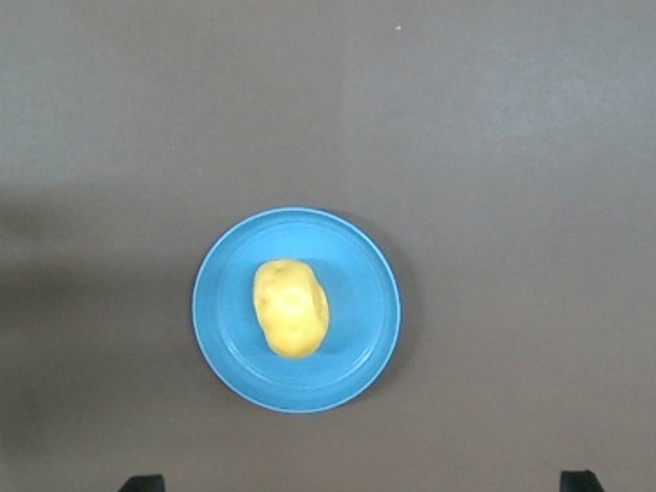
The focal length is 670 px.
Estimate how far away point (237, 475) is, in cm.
67.4
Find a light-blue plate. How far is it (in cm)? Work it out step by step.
Location: (353, 271)
Edge pixels: (192, 309), (399, 309)
Size in pixels = 399 - 192 = 207 px
Real size ≈ 19.9 cm
Distance = focal length × real size / size in pixels = 670 × 19.9 / 207 = 64.4 cm
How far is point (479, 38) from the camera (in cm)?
61.7
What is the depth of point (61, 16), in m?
0.63
